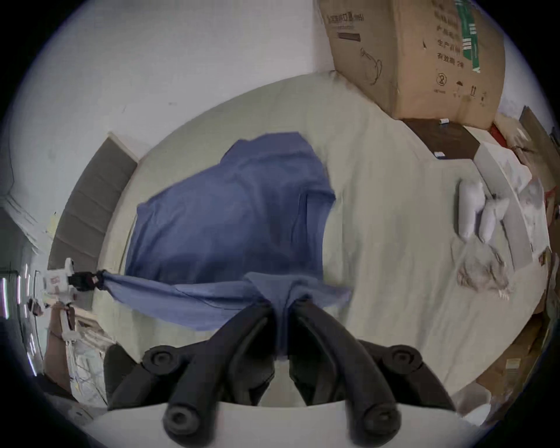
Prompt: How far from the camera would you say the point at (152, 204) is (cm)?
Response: Close to 45.1 centimeters.

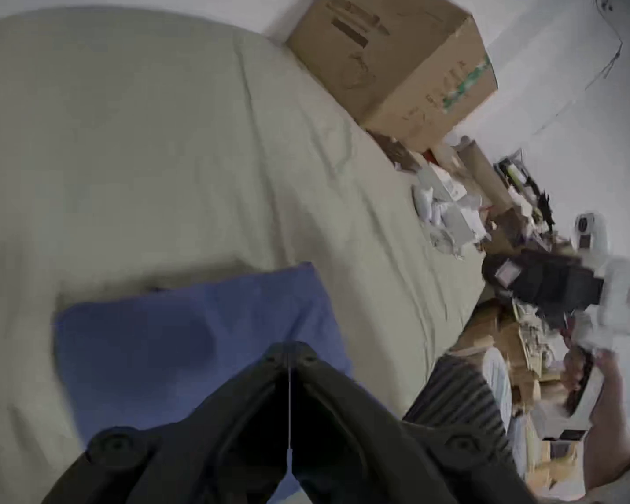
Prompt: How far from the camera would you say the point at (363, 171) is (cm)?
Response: Close to 50.0 centimeters.

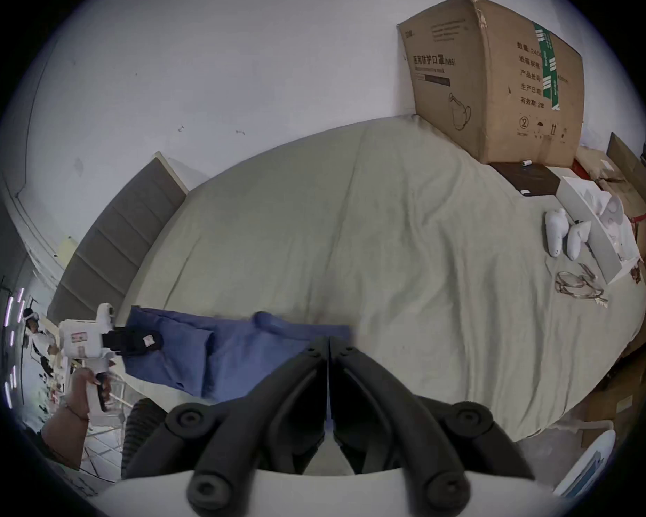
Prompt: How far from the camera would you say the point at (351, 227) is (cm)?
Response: Close to 38.4 centimeters.

